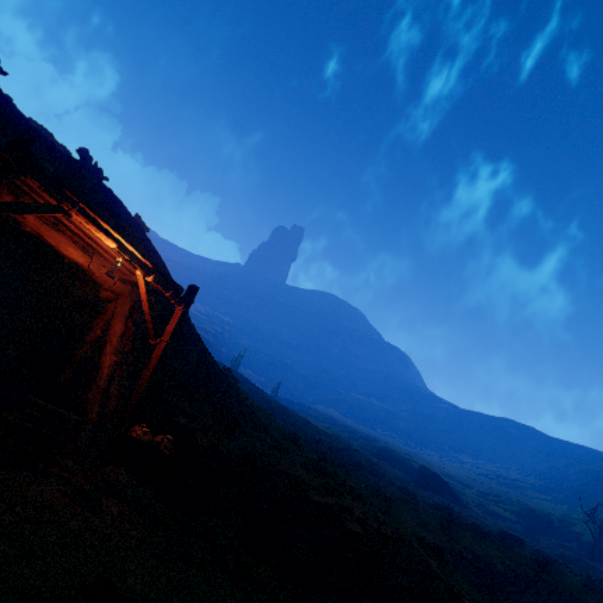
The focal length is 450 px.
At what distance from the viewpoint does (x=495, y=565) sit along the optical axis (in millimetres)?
18303

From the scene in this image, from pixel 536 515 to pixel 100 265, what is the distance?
6536cm

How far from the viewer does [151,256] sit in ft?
50.9

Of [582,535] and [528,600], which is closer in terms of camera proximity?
[528,600]

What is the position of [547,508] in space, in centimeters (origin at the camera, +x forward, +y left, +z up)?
(6342, -3519, -3004)

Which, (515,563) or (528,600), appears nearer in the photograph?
(528,600)

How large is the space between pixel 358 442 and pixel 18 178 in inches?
2345

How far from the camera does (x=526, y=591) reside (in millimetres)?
17612

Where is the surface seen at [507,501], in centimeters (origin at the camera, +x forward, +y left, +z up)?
(6221, -2888, -2855)

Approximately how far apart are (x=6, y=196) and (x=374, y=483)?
27.8m

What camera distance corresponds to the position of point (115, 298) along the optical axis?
12.3 meters

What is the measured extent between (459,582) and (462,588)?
90 cm

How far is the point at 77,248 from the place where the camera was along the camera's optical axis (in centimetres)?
1098

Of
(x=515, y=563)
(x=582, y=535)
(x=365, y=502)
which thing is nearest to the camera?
(x=365, y=502)

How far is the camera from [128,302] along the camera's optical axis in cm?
1211

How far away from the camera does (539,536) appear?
52.5m

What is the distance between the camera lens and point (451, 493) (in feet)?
164

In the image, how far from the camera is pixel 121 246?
944cm

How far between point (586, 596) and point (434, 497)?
87.3 ft

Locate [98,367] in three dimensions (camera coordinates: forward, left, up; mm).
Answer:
(10972, 5150, -1704)

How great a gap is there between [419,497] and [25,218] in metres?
34.9

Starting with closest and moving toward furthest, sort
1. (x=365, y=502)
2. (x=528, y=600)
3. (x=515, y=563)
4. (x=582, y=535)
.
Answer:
(x=365, y=502) < (x=528, y=600) < (x=515, y=563) < (x=582, y=535)
